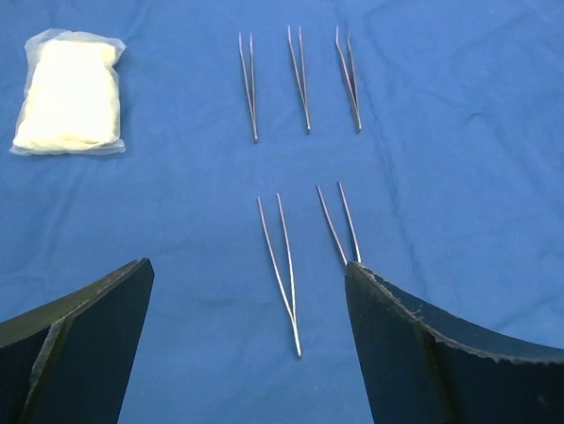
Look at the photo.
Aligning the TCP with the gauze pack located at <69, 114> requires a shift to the left.
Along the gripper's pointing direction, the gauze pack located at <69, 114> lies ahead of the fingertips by 18.2cm.
